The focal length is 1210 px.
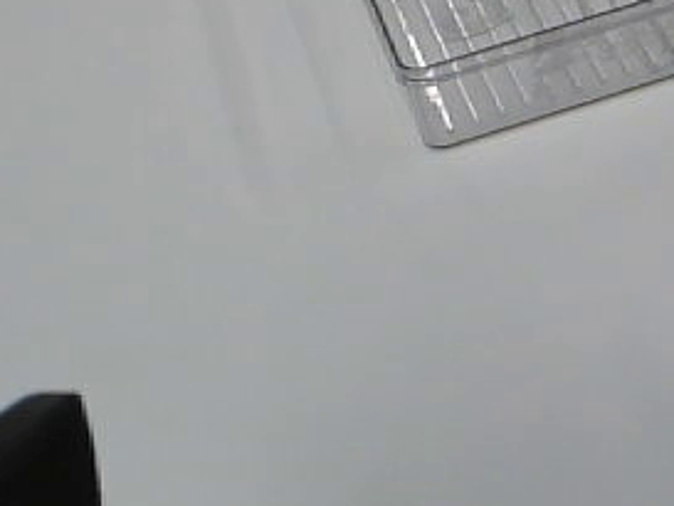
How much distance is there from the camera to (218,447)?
412 millimetres

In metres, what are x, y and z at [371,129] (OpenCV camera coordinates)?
(0.013, -0.049, 0.484)

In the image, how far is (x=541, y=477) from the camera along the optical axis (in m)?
0.385

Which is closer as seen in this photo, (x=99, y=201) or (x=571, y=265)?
(x=571, y=265)

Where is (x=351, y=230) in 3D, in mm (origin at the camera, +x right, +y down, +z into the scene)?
(5, -8, 456)

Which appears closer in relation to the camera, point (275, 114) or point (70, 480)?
point (70, 480)

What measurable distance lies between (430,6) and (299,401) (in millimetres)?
194

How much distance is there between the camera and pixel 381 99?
493mm

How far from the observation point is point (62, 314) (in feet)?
1.494

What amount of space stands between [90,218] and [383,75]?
128mm

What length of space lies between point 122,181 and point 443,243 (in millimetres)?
131

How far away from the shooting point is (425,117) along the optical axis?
46.1 centimetres

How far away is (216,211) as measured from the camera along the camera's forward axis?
0.472m

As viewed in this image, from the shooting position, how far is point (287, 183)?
47.5cm

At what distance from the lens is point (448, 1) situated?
52.0 cm

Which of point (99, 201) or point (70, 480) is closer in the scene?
point (70, 480)

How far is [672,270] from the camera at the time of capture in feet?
1.380

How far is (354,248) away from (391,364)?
52 mm

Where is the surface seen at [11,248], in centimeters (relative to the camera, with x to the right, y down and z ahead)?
(-12.0, -0.3, 47.8)

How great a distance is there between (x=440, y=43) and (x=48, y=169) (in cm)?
16.5

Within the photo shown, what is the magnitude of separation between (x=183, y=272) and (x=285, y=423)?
0.077 meters

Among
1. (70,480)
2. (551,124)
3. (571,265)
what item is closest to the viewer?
(70,480)

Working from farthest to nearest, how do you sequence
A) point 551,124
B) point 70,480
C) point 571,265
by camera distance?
1. point 551,124
2. point 571,265
3. point 70,480
